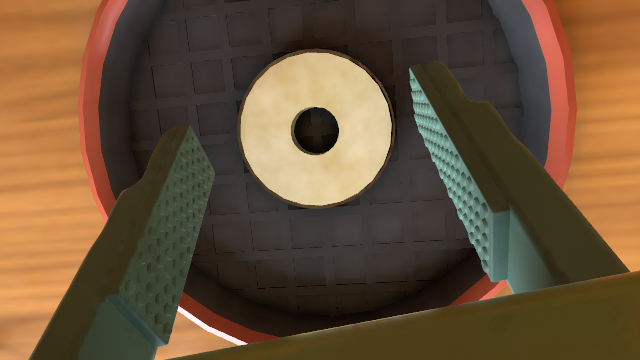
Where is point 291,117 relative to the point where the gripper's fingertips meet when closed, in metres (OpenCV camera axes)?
(-0.006, -0.003, 0.020)

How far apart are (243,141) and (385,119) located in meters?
0.06

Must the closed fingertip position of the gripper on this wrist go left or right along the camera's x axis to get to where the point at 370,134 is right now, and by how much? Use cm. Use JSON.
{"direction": "right", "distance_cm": 2.6}

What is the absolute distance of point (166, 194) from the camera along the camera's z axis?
0.366ft

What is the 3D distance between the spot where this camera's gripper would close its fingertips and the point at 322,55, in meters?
0.03

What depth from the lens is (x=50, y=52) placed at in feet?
0.71

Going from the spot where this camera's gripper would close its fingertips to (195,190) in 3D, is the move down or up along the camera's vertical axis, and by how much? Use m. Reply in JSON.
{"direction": "down", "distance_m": 0.026}

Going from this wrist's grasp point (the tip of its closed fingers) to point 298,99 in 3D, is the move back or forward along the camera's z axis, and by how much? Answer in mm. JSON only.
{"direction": "forward", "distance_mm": 19}

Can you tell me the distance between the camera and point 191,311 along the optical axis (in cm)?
17.2

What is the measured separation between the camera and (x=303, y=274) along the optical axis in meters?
0.18

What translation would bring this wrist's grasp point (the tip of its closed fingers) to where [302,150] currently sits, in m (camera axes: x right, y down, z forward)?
(-0.002, 0.010, 0.025)

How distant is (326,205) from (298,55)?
0.207ft

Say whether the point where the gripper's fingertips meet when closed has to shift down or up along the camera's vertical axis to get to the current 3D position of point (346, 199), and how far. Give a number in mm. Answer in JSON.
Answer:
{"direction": "down", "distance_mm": 31}

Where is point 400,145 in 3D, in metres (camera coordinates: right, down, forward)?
(0.034, -0.015, 0.171)

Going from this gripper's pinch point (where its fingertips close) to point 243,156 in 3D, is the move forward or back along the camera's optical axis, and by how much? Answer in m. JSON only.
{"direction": "forward", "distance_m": 0.026}

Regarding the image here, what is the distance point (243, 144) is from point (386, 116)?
60mm

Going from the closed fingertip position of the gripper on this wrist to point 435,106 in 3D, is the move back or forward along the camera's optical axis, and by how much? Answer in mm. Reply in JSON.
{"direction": "back", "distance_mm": 38}

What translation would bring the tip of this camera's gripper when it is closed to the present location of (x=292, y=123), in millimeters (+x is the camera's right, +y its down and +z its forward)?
(-6, -1, 22)

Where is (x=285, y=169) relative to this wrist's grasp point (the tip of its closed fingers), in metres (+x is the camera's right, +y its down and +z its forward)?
(-0.009, 0.018, 0.023)

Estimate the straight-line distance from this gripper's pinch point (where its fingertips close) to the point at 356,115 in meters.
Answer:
0.03
